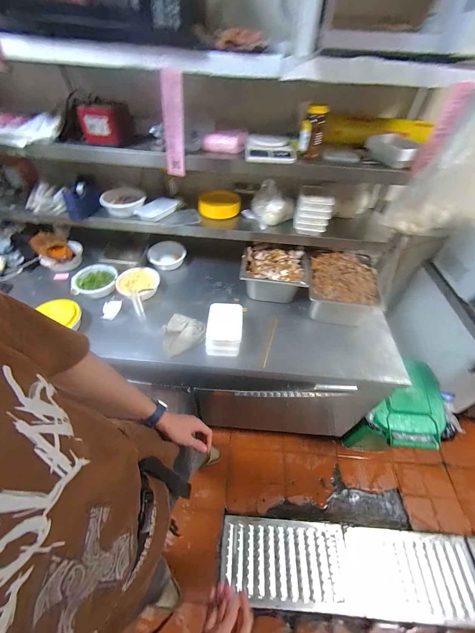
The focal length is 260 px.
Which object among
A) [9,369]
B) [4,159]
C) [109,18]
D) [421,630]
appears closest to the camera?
[9,369]

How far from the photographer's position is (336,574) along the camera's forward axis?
111.2cm

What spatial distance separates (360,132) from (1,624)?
1323 mm

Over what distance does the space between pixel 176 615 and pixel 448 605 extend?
1.14 m

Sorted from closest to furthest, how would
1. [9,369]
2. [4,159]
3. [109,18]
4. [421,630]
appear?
[9,369], [109,18], [421,630], [4,159]

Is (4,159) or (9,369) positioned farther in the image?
(4,159)

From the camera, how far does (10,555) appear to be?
0.20 m

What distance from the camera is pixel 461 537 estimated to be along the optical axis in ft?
3.97

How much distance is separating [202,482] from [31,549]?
1.32 metres

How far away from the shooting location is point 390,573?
1.15 metres

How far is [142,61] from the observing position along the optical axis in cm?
68.9

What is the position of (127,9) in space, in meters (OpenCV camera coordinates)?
(-0.262, -0.727, 0.609)

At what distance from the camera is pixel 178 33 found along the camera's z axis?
63.4 cm

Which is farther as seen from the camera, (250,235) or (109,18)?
(250,235)

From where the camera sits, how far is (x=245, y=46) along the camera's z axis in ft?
2.13

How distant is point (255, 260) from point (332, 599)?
1445mm

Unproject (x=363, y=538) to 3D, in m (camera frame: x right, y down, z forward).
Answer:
(0.595, 1.047, 1.210)

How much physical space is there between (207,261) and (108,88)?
761 millimetres

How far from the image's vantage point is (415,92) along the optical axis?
877mm

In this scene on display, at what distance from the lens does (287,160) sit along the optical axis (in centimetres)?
81.0

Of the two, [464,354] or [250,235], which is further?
[464,354]

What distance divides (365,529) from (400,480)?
0.31 metres

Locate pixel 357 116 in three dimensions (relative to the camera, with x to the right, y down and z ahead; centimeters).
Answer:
(44.8, -74.7, 95.7)
